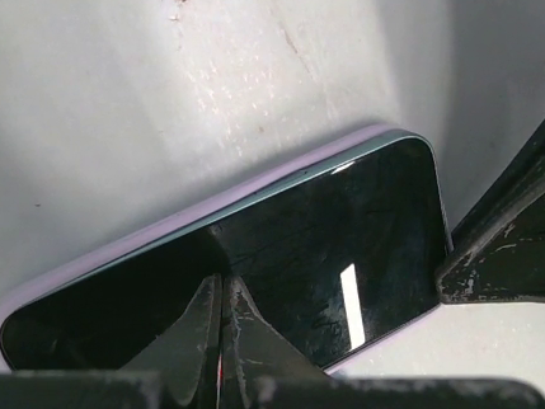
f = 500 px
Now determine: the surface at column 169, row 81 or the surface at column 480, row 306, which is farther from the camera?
the surface at column 480, row 306
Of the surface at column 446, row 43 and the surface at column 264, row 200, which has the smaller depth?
the surface at column 264, row 200
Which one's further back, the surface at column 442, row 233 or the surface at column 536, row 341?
the surface at column 536, row 341
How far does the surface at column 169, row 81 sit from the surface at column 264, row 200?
44 mm
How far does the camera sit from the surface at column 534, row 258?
160 mm
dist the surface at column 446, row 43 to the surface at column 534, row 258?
75 mm
